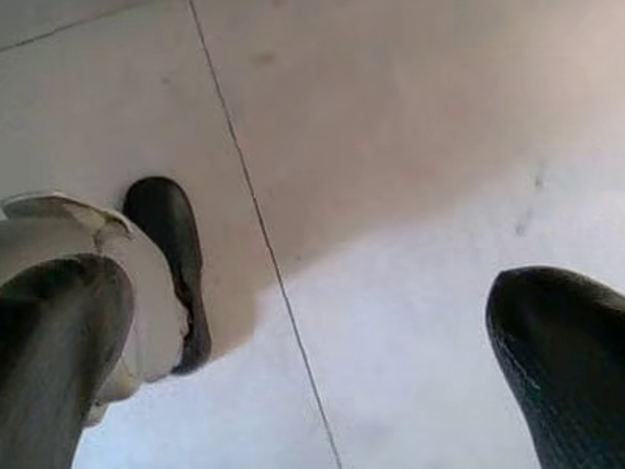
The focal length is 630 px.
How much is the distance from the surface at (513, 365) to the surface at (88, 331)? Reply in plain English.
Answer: A straight line from the surface at (513, 365) to the surface at (88, 331) would be 2.5 inches long.
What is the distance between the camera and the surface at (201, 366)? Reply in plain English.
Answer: The camera is separated from the surface at (201, 366) by 24.5 inches.
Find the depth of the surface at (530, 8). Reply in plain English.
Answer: The surface at (530, 8) sits 23.6 inches from the camera.
